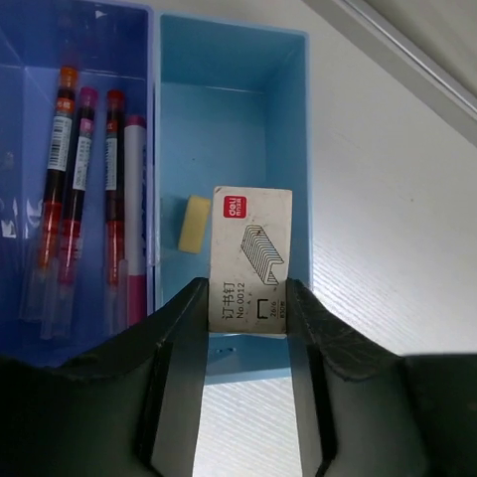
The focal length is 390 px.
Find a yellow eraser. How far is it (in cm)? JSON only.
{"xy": [197, 213], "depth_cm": 22.2}
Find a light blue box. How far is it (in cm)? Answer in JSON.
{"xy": [219, 88], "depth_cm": 24.7}
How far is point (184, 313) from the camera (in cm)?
10.5
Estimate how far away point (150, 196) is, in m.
0.17
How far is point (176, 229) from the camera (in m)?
0.24
